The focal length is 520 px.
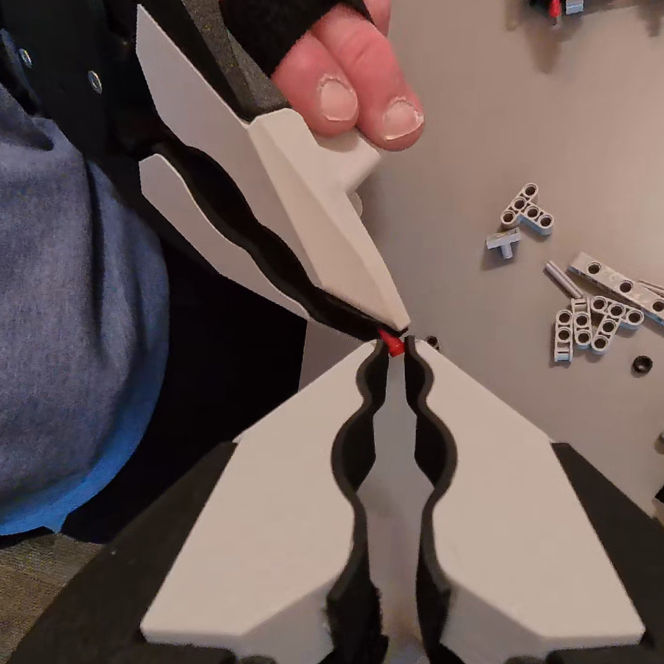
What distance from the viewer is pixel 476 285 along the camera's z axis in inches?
10.09

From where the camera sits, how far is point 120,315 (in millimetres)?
384

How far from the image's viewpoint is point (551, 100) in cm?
26.3

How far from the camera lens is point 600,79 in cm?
25.4

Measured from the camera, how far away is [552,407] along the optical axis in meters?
0.226

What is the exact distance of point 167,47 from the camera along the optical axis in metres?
0.145

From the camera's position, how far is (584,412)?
8.63 inches

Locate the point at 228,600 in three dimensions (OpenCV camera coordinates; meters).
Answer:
(-0.013, 0.035, 0.065)

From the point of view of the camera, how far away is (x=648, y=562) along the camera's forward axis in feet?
0.210

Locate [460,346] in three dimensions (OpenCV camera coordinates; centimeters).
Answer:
(6.6, 0.9, 25.2)

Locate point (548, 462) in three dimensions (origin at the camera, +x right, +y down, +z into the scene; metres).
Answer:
(0.038, 0.023, 0.084)

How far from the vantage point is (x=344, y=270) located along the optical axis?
144mm
